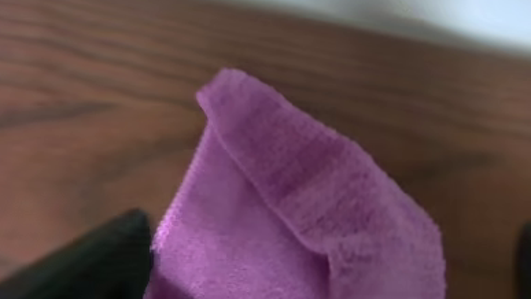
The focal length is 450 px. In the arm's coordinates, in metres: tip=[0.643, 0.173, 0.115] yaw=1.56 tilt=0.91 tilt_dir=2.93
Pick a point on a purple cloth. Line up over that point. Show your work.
Purple cloth: at (298, 251)
Going straight down, the gripper lands at: (268, 276)
Offset right in the picture: about 0.012 m
Offset up in the picture: about 0.010 m
Picture right, in the arm's axes = (cos(yaw), sin(yaw)) = (cos(1.56), sin(1.56)) = (0.011, 1.000)
Picture up, in the arm's axes = (-sin(yaw), cos(yaw)) = (-1.000, 0.011)
Move = offset right * picture right + offset up * picture up = 0.012 * (0.011, 1.000) + 0.010 * (-1.000, 0.011) = (-0.010, 0.012) m
Target = tip + move = (0.643, 0.173) + (-0.010, 0.012) = (0.633, 0.185) m
Length of the move = sqrt((-0.010)^2 + 0.012^2) = 0.016 m
Lined up already (within 0.02 m)? 0.016 < 0.02, so yes
